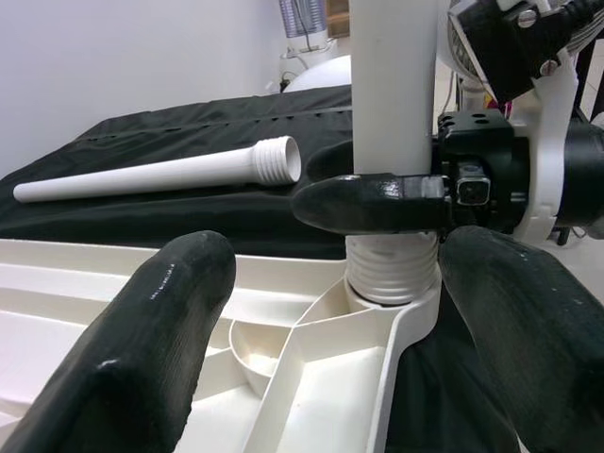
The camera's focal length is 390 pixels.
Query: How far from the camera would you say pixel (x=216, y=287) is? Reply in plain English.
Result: Looking through the camera, pixel (x=216, y=287) is about 3.4 in away.
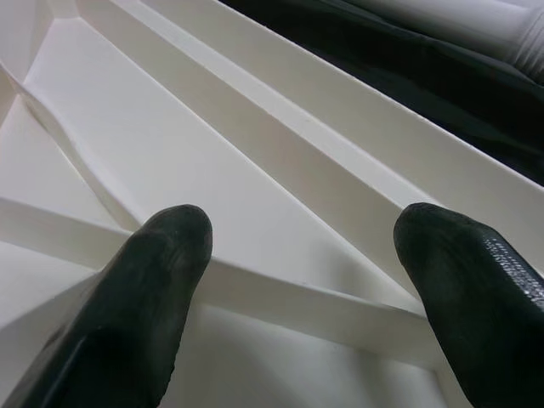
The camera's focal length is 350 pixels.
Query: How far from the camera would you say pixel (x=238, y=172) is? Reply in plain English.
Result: Looking through the camera, pixel (x=238, y=172) is about 6.6 in away.
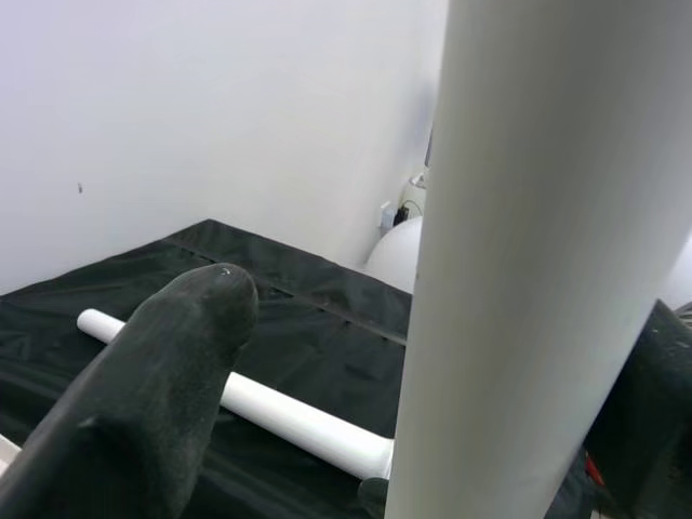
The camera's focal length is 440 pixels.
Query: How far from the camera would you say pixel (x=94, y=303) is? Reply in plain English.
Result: Looking through the camera, pixel (x=94, y=303) is about 20.8 in away.
